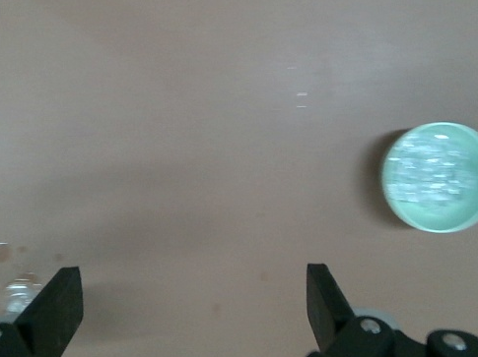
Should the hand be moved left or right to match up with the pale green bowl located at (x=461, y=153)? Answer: right
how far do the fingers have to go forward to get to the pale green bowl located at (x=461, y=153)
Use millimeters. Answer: around 315 millimeters
